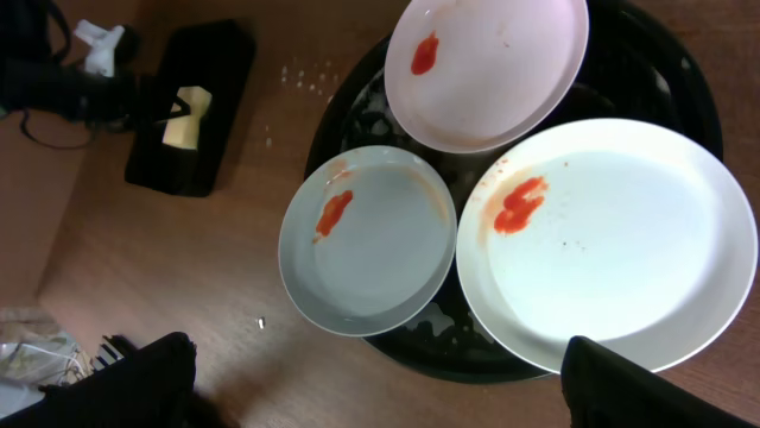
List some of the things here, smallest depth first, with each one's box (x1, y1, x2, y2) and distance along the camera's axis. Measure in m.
white plate: [457, 119, 758, 372], 0.271 m
black round tray: [305, 0, 722, 383], 0.304 m
white plate: [385, 0, 589, 153], 0.354 m
white plate: [279, 146, 456, 336], 0.377 m

